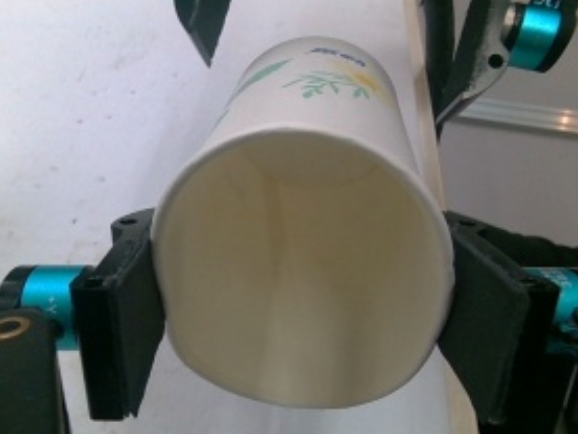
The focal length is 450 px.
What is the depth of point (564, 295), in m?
0.078
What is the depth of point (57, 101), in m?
0.312
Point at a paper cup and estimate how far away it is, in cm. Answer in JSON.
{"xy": [303, 247], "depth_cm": 13.2}
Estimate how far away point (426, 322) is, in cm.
8.9
